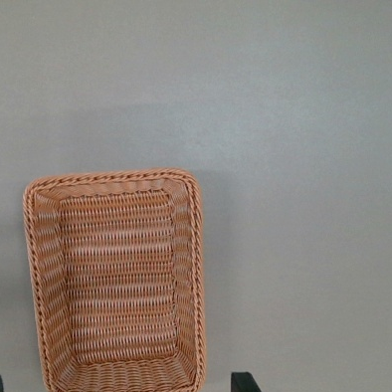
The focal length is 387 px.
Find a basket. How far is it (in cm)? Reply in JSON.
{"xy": [117, 284], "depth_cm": 60.2}
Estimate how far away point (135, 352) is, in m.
0.622
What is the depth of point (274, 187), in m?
0.579
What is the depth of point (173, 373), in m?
0.598
